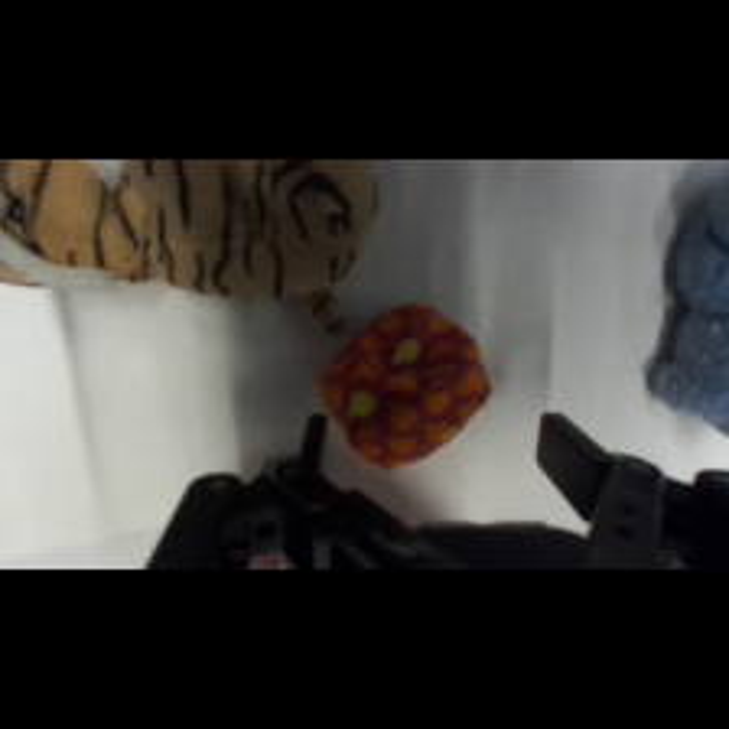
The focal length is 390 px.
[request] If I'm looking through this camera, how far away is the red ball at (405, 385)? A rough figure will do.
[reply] About 15 centimeters
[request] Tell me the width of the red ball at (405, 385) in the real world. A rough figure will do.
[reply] About 7 centimeters
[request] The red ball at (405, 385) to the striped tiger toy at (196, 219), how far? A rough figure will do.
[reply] About 9 centimeters
